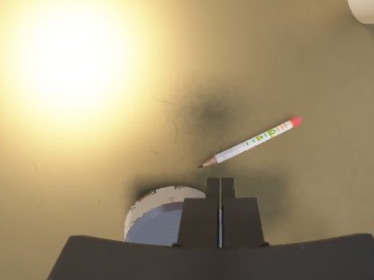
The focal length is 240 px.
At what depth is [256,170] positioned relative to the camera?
0.676 ft

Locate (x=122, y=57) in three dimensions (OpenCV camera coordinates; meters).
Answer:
(-0.047, -0.058, 0.163)

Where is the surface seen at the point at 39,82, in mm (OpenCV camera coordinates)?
(-111, -39, 154)

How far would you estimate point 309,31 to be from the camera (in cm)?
18.6

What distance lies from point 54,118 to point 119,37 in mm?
76

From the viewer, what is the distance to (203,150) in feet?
0.63

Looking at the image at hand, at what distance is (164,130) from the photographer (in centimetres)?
18.2

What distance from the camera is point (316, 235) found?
247 millimetres

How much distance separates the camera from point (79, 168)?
175mm

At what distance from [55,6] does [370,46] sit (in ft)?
1.04

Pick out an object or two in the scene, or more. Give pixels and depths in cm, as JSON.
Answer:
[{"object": "pencil", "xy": [253, 142], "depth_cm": 19.1}]

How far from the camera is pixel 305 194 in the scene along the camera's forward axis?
22.6 centimetres

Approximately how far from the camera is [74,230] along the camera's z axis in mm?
185
